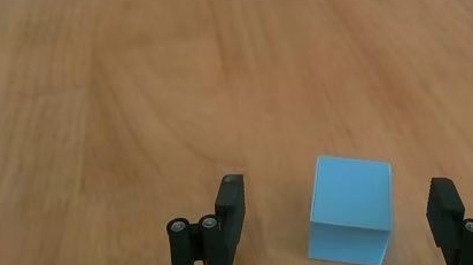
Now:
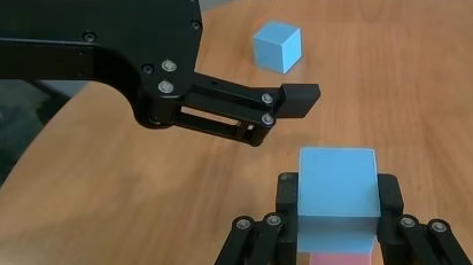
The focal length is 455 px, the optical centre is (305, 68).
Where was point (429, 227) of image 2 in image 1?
on the gripper
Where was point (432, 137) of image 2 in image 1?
[100, 75]
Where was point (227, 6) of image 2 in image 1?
out of view
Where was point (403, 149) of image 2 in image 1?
[58, 97]
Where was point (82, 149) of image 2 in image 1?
out of view
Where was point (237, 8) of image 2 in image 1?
out of view
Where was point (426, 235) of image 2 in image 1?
on the gripper
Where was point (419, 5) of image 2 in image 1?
out of view
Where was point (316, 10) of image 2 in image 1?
out of view
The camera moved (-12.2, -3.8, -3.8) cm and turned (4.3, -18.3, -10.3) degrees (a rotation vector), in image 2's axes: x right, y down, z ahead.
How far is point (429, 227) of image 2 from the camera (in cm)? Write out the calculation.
Same point in image 1: it moves with the camera, so can't triangulate
Estimated depth ≈ 14.5 cm
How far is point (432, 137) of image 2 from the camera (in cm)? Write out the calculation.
Same point in image 1: (100, 75)
Lens distortion: small
With the camera's turn undone = (100, 75) rotated by (-4.3, 18.3, 10.3) degrees = (256, 86)
Parallax in x = 256 − 432 = -176 px
Pixels from centre = 256 − 305 = -49 px
Depth = (focal length × move right − pixels from centre × move ahead) ÷ parallax = (455 × (-12.2) − (-49) × (-3.8)) ÷ (-176) = (-5551 − 186.2) ÷ (-176) = -5737.2 ÷ (-176) = 32.6 cm
